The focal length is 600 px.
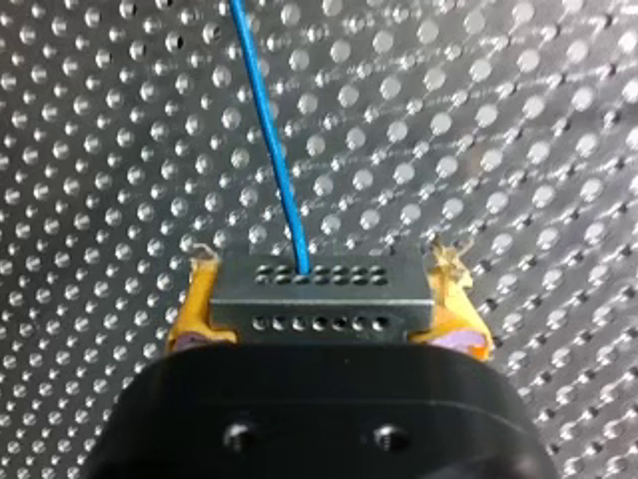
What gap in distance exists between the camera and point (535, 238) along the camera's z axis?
277 millimetres

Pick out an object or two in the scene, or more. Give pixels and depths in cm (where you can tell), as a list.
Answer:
- grey connector (318, 310): 11.4 cm
- blue cable (272, 140)

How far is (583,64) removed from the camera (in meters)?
0.254

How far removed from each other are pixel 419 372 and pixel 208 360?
30 millimetres

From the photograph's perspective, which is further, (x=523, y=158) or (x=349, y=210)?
(x=349, y=210)

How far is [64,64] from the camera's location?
312 mm

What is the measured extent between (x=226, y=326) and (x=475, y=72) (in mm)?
193

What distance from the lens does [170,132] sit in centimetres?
30.7

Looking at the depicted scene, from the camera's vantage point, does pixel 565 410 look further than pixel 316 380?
Yes

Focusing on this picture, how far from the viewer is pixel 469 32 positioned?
262 mm

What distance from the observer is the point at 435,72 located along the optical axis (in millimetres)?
268

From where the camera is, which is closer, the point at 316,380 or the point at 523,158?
the point at 316,380

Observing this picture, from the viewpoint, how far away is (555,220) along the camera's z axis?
10.74 inches

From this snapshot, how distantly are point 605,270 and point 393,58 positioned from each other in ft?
0.446

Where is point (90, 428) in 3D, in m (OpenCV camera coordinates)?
(-0.142, 0.117, 0.371)

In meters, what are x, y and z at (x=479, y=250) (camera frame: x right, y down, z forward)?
(0.077, 0.005, 0.285)

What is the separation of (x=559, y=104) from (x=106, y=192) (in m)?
0.231

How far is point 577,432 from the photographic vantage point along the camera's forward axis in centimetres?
29.6
